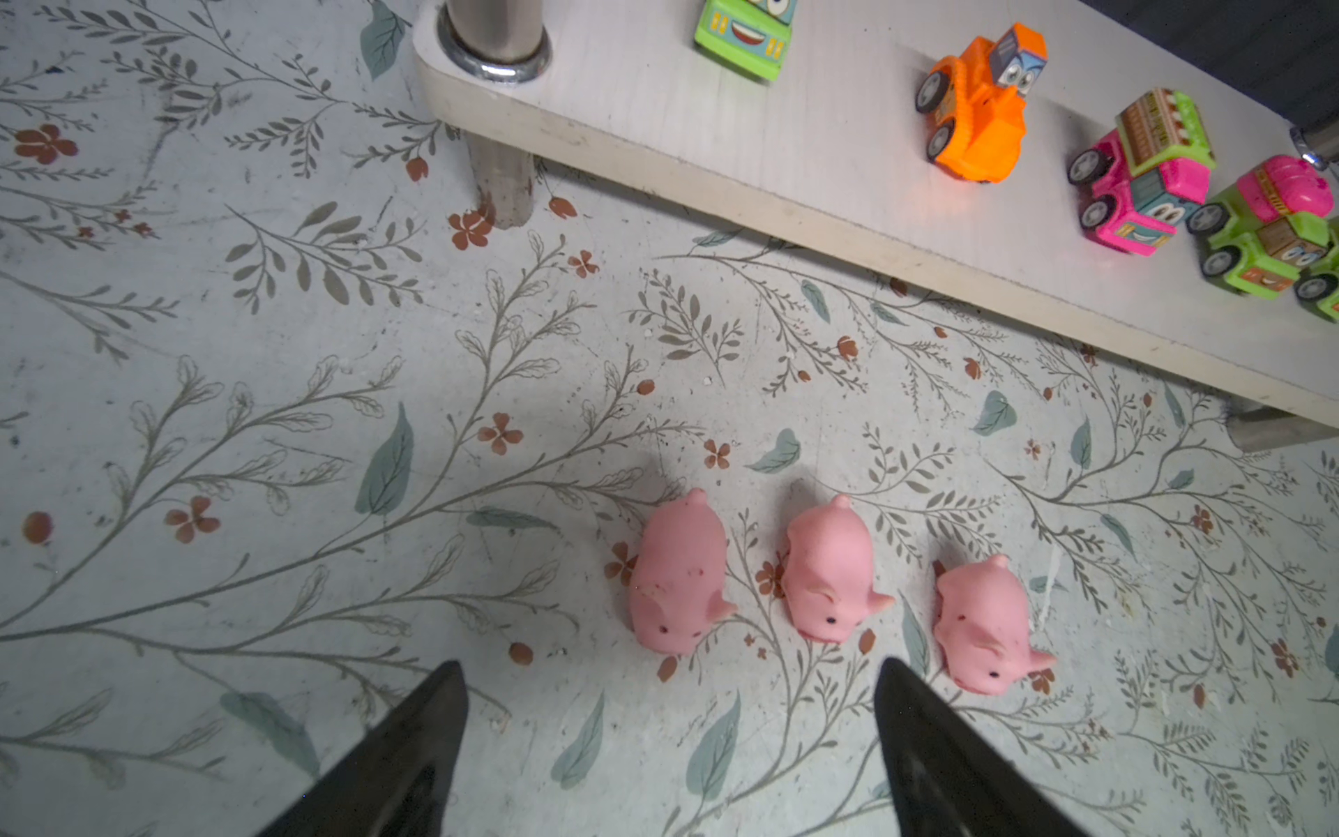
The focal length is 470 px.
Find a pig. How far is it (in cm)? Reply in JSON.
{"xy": [992, 655], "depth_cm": 17.5}
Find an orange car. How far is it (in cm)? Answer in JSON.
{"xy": [973, 88], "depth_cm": 16.7}
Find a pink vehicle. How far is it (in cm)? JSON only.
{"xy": [1146, 169], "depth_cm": 18.0}
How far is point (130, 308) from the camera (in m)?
0.15
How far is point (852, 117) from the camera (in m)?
0.17
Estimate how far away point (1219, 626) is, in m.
0.25
